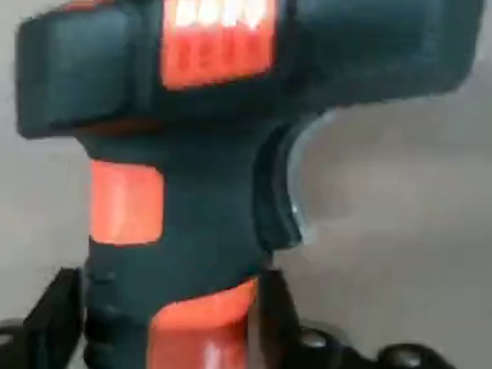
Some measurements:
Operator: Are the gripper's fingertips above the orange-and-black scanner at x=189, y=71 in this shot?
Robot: no
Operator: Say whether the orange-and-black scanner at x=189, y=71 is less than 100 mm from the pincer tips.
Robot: yes
